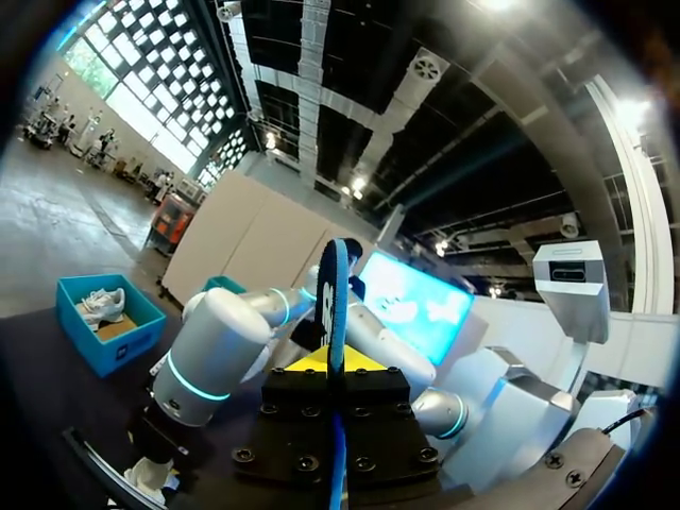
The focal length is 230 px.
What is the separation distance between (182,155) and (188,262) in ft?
20.132

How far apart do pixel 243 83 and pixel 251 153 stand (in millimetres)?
3359

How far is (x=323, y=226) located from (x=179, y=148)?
22.947 feet

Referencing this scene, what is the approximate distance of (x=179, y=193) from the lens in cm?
341.0

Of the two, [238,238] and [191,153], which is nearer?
[238,238]

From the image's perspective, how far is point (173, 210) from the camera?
10.978 feet

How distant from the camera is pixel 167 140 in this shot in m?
4.912

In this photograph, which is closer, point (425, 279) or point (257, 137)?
point (425, 279)

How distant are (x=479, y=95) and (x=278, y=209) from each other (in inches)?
158.23

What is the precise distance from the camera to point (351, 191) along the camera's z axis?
296.69 inches

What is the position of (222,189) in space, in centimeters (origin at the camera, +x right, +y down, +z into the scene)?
(-141.3, -86.3, 239.4)

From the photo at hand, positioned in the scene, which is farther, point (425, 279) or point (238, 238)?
point (238, 238)

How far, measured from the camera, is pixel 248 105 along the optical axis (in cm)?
613.3

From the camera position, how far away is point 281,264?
2267 millimetres

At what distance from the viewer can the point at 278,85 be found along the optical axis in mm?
4424

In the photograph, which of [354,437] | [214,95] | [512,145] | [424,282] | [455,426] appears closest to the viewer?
[354,437]

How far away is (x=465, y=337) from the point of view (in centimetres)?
232.1

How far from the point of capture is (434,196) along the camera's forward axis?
5628mm

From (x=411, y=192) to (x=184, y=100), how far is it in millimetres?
7972

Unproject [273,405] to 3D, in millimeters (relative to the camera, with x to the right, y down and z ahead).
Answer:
(-25, 55, 70)

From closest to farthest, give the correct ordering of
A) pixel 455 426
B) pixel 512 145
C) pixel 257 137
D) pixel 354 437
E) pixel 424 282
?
pixel 354 437 → pixel 455 426 → pixel 424 282 → pixel 512 145 → pixel 257 137

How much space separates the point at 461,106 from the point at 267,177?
701.2 cm

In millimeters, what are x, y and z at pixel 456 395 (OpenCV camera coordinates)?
(286, 329, 417)
